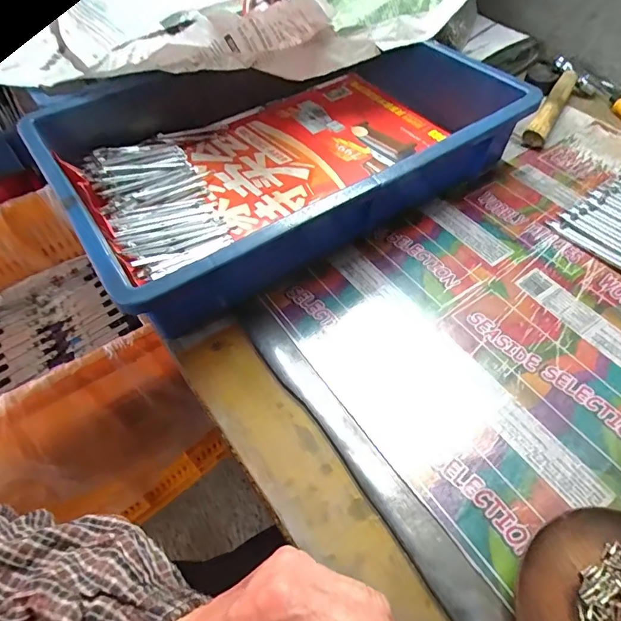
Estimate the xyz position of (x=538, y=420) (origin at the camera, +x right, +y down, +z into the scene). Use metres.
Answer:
(0.161, 0.078, 0.313)

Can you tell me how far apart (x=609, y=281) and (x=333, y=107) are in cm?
38.4

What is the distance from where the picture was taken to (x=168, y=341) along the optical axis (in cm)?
35.2

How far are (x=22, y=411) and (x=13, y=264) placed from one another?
13.64 inches

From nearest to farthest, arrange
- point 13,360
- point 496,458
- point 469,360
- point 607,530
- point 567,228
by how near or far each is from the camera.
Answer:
1. point 607,530
2. point 496,458
3. point 469,360
4. point 567,228
5. point 13,360

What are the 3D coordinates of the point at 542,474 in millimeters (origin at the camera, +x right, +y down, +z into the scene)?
(153, 108, 292)

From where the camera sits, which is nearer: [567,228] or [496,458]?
[496,458]

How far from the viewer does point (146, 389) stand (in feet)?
1.933

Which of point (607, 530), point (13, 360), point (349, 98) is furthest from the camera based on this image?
point (13, 360)

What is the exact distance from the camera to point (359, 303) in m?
0.379

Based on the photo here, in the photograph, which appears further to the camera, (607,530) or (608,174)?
(608,174)

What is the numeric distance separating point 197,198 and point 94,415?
31.4cm

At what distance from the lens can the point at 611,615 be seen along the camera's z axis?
0.237 m

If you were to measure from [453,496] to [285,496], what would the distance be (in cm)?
10.8

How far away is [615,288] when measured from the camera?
37.7cm

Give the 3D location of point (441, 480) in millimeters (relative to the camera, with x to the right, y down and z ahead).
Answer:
(85, 111, 290)

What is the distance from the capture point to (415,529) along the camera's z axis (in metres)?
0.270

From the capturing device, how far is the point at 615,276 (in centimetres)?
38.4

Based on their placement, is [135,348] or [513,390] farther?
[135,348]

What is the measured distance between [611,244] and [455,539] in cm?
30.0

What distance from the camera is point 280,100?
54.8 cm

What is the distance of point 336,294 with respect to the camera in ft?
1.273
